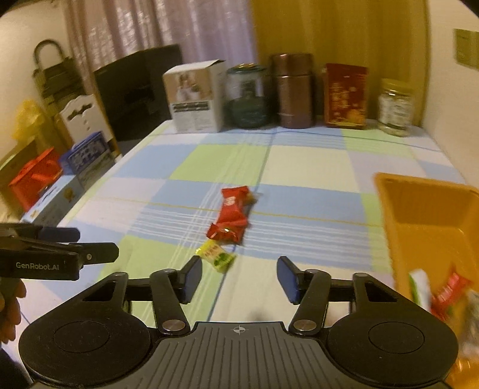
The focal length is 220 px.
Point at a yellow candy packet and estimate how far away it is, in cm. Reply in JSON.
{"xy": [210, 250], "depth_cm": 27.1}
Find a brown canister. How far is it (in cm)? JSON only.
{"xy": [292, 69], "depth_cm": 44.3}
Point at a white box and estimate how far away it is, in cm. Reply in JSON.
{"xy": [195, 87], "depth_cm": 49.3}
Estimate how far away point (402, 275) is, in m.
0.144
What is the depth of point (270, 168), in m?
0.410
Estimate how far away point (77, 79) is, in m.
1.488
